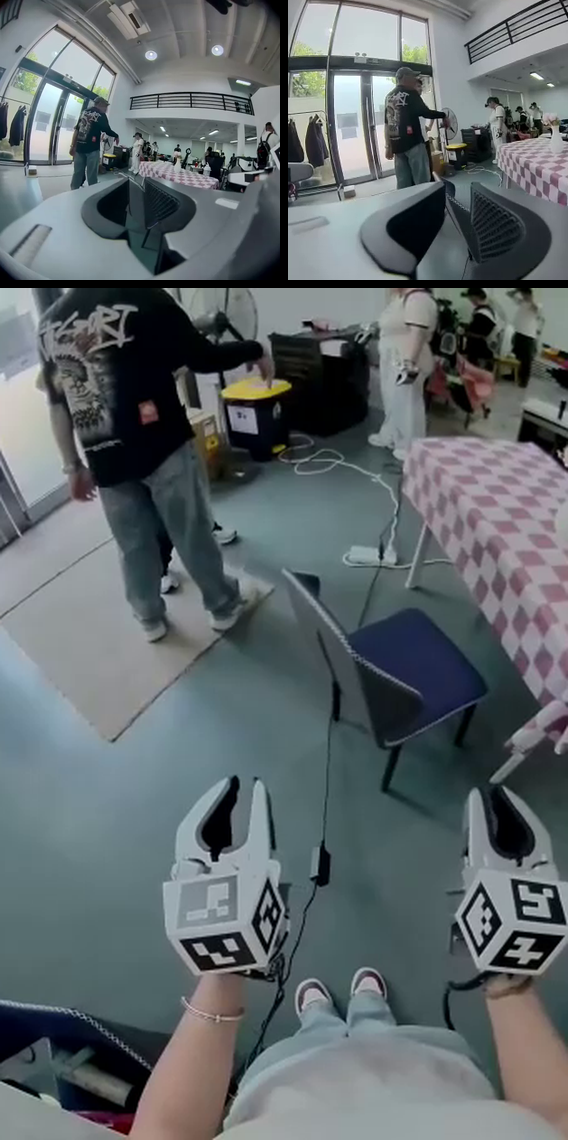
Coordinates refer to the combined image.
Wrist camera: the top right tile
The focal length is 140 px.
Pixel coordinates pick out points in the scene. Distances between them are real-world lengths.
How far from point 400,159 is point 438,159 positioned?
1.231 m

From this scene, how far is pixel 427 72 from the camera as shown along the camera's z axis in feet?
10.001

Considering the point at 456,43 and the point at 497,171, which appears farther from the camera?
the point at 456,43

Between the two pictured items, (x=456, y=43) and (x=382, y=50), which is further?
(x=456, y=43)

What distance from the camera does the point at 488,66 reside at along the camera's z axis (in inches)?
109.84

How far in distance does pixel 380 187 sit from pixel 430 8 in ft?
14.745

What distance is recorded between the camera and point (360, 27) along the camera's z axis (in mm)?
2409

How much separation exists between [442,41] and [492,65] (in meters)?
1.491

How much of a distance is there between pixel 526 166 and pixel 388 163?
274.1 centimetres

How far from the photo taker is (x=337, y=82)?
244.3cm

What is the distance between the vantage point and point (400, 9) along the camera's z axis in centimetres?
263.4

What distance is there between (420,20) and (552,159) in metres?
4.284

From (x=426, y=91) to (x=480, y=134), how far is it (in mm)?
1653

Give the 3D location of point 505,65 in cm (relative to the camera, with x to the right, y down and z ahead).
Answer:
(170.2, -168.7, 242.1)

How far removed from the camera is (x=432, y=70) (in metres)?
3.079

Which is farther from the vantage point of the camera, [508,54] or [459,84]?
[459,84]

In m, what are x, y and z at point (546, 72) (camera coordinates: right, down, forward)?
(3.513, -1.995, 2.759)

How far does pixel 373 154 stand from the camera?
284.5cm

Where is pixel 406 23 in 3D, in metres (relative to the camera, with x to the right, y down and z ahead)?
(-0.728, -3.003, 2.839)

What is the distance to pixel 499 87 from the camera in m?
4.012

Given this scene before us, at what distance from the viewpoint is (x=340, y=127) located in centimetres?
254.9
